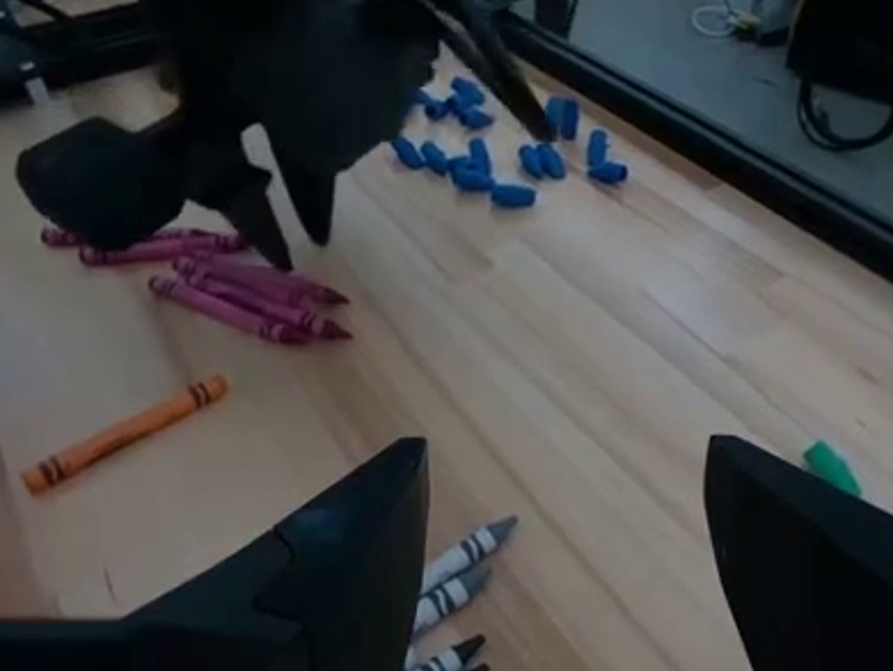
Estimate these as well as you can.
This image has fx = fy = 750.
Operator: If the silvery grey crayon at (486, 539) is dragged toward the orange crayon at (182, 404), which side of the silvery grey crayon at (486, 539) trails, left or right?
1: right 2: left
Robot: 1
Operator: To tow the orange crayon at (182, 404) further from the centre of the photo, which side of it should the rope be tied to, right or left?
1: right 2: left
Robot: 2
